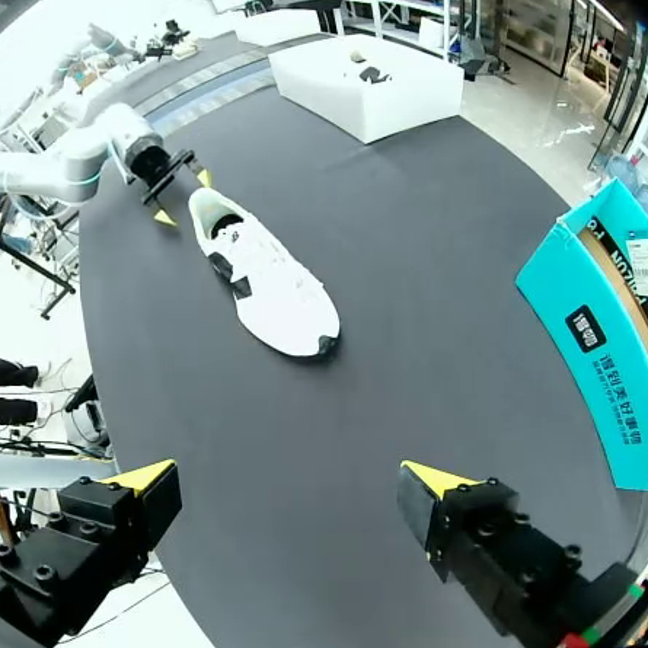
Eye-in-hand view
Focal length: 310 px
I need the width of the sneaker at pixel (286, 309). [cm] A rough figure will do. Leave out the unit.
10

